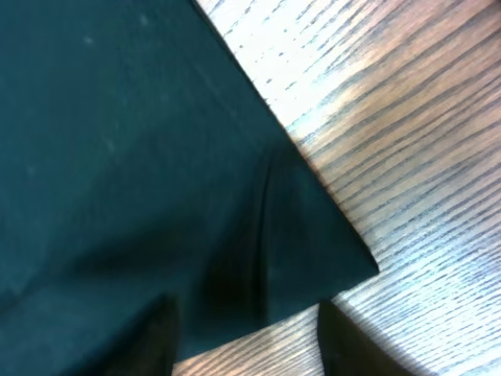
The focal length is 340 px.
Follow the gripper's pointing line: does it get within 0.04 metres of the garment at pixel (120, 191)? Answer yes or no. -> No.
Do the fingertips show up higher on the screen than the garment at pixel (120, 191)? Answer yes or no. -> No.
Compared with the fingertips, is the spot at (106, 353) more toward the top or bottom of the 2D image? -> Bottom.
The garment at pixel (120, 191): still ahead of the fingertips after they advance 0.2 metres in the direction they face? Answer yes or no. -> No.
